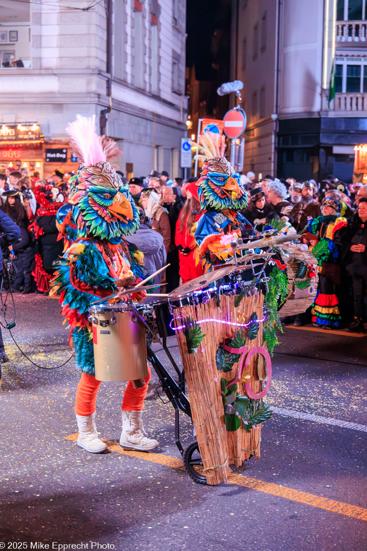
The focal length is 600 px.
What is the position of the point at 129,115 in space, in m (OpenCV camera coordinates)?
(-2.08, -6.12, 23.02)

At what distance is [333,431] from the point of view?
187 inches

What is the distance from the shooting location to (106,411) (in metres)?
5.20

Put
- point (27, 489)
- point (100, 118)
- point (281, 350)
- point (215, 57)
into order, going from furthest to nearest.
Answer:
1. point (215, 57)
2. point (100, 118)
3. point (281, 350)
4. point (27, 489)

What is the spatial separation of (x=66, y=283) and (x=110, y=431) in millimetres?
1317

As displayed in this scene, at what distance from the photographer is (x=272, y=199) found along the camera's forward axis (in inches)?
381

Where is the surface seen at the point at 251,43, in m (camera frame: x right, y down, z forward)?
(3.93, -13.46, 34.81)

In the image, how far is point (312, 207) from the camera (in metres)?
10.2

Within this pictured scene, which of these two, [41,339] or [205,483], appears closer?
[205,483]

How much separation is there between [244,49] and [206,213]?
3398 cm

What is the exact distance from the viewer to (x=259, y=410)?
3967 millimetres

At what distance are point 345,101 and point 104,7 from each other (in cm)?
1189

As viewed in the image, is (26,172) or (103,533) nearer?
(103,533)

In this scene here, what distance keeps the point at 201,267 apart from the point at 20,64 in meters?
15.9

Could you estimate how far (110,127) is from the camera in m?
21.1

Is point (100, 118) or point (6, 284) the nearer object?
point (6, 284)

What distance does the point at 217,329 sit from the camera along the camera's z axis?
12.0ft

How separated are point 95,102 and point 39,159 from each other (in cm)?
265

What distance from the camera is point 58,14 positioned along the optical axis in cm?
1928

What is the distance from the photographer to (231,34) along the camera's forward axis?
41.9 m

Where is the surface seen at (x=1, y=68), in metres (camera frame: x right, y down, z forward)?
(-6.06, -6.89, 20.00)

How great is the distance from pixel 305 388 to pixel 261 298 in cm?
220

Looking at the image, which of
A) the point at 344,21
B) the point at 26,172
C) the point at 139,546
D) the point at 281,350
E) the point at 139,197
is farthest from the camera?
the point at 344,21
